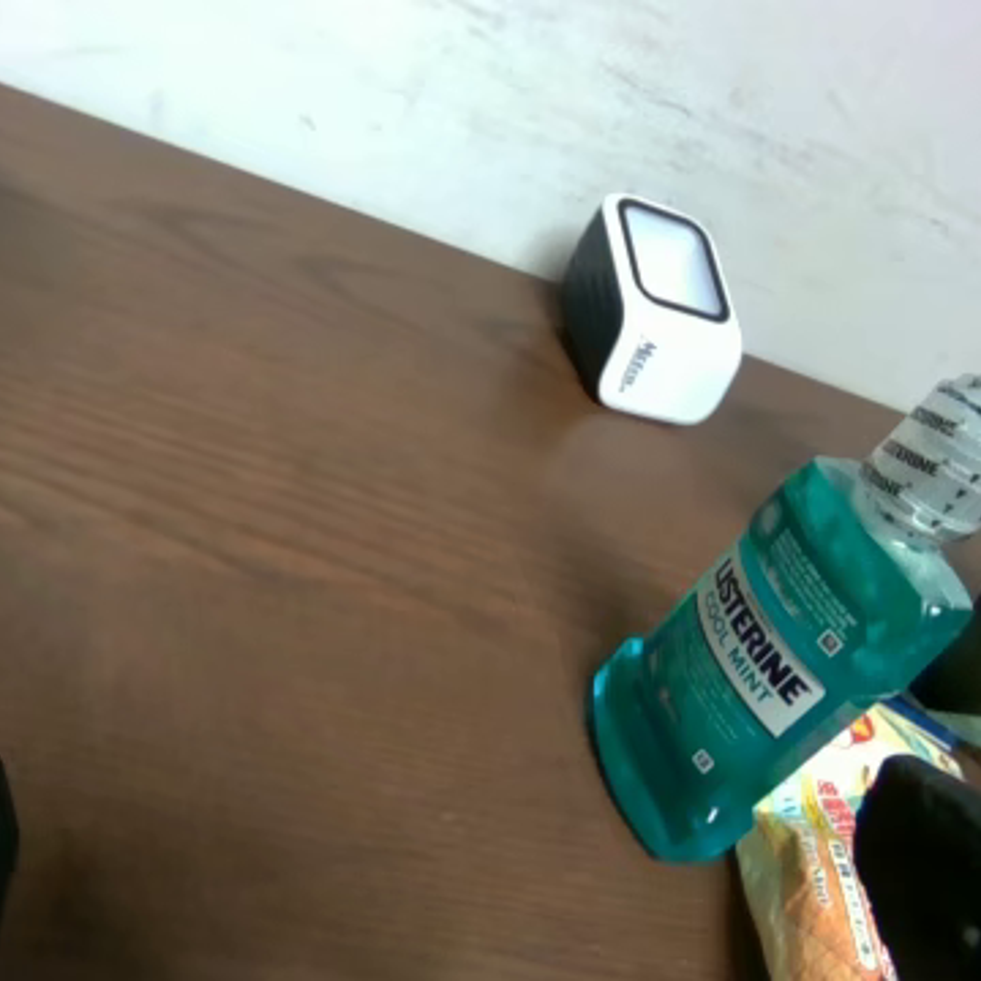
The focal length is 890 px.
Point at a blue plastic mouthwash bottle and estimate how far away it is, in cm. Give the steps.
Pixel: (827, 603)
Endpoints: (746, 531), (903, 687)
Size in the image = sqrt((903 - 746)^2 + (687 - 531)^2) = 221 px
Real size: about 6.1 cm
Depth = focal length * real size / size in the image = 890 * 6.1 / 221 = 24.6 cm
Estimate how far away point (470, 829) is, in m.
0.280
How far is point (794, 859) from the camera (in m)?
0.271
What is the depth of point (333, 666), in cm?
30.6
